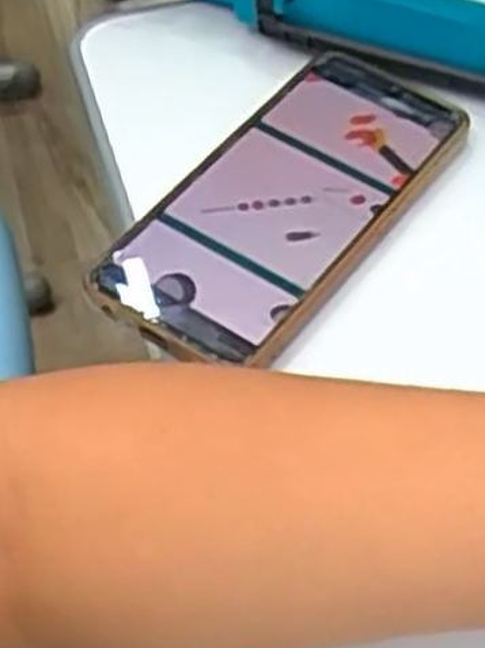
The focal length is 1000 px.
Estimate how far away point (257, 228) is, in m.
0.371
